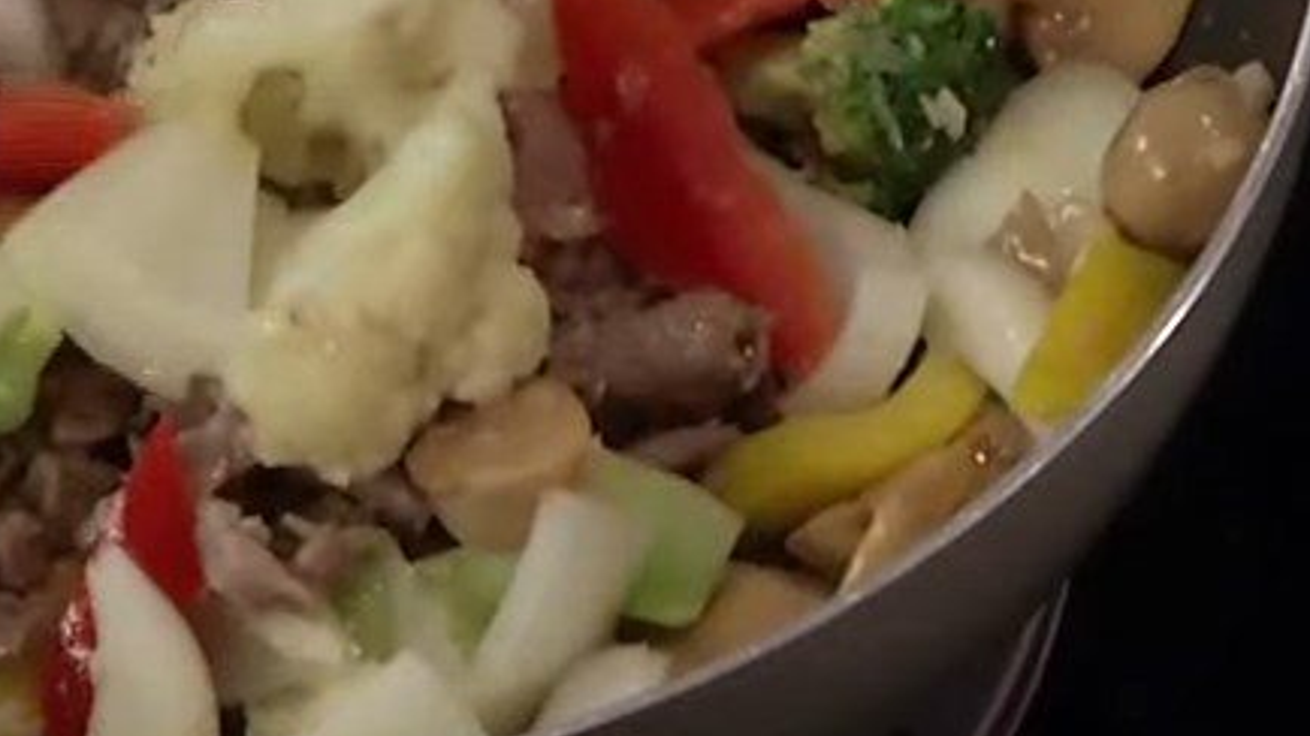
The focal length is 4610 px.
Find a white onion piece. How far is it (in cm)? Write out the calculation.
Pixel: (149, 254)
Edges: (116, 372), (191, 125)
Size in the image = √((191 − 116)² + (372 − 125)²) = 258 px
True size ≈ 3.0 cm
Distance from the camera = focal length × true size ÷ size in the image = 4610 × 3.0 ÷ 258 = 53.6 cm
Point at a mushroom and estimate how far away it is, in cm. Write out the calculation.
Pixel: (907, 505)
Edges: (810, 568), (1021, 426)
Size in the image = √((1021 − 810)² + (568 − 426)²) = 254 px
True size ≈ 2.9 cm
Distance from the camera = focal length × true size ÷ size in the image = 4610 × 2.9 ÷ 254 = 52.6 cm
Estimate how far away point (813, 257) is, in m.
0.54
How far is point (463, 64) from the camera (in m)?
0.54
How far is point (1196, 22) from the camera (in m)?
0.57
